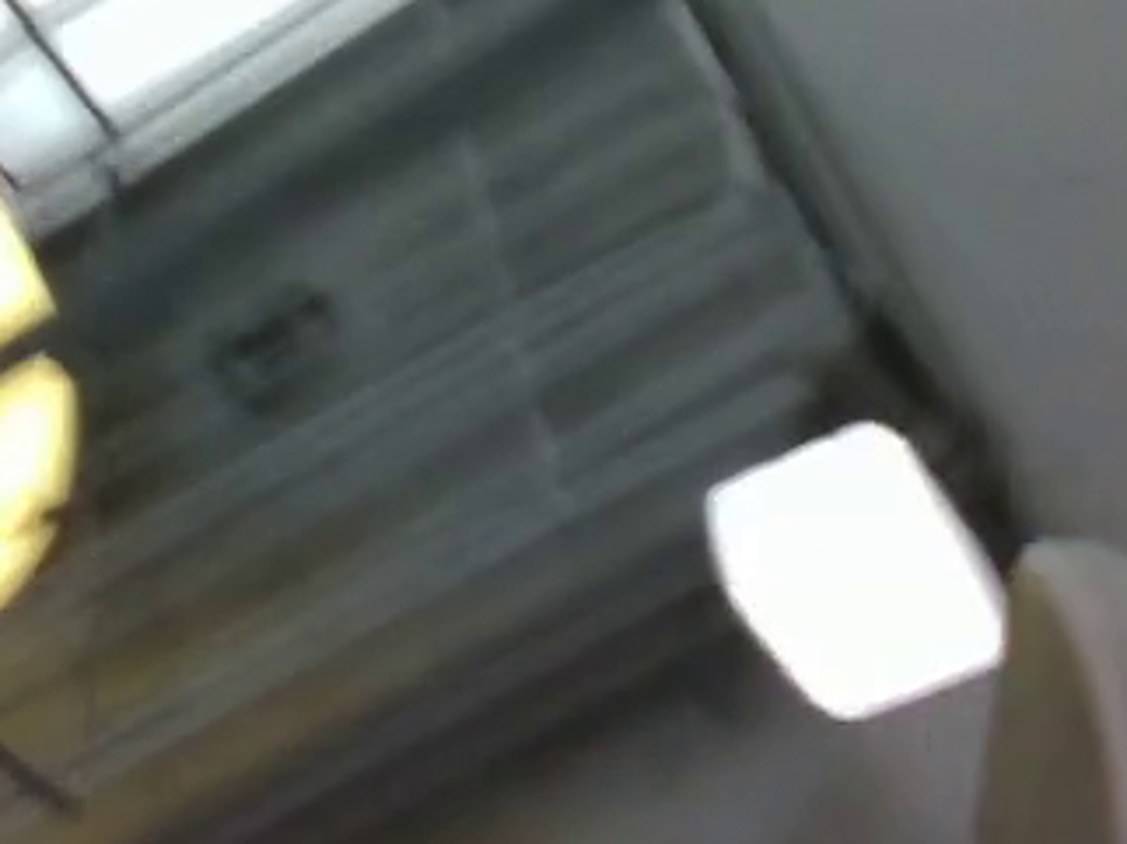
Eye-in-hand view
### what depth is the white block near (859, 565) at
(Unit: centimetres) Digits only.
39.3

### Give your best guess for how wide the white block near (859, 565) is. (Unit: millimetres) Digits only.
44

